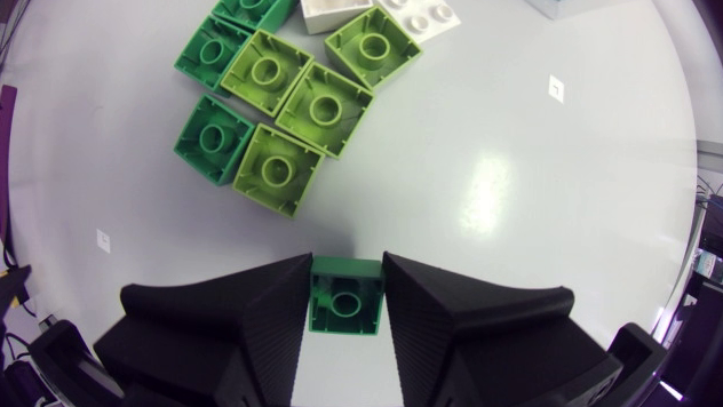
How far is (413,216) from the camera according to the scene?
0.441 ft

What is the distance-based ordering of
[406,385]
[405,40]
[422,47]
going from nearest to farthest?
[406,385]
[405,40]
[422,47]

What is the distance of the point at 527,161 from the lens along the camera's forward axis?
134 millimetres

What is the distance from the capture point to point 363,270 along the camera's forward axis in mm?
99

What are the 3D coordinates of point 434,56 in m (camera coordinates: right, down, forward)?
(0.040, -0.078, 0.119)

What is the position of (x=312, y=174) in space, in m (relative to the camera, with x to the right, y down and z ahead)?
(-0.020, -0.012, 0.104)

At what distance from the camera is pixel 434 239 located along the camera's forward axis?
0.138 m

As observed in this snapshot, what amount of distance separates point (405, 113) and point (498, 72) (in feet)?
0.216

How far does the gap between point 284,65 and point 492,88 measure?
0.369 ft

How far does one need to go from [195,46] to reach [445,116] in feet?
0.441

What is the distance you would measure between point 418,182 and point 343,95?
5.7 centimetres

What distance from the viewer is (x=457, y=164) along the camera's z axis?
13.1 cm

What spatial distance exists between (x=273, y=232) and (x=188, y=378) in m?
0.104

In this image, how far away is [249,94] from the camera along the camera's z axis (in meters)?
0.103

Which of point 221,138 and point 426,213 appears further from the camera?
point 426,213

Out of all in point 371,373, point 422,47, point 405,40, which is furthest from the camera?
point 371,373

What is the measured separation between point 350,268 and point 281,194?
0.046 m

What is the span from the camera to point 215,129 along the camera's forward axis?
10.2 centimetres

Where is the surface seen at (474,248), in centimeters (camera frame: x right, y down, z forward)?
(6.6, 2.7, 14.1)

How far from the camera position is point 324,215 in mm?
131

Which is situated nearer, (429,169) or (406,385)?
(406,385)

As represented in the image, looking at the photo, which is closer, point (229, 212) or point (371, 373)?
point (229, 212)

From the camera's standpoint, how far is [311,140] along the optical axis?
0.107 meters
